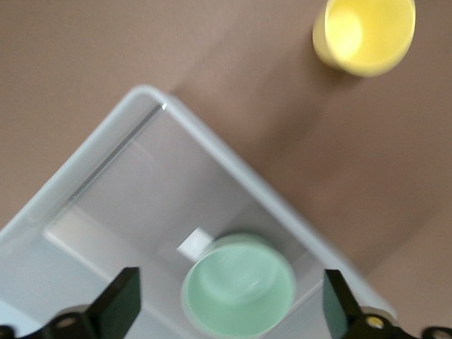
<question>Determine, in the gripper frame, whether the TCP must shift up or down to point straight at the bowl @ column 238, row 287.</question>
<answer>Down.</answer>
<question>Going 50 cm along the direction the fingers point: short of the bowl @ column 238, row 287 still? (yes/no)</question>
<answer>No.</answer>
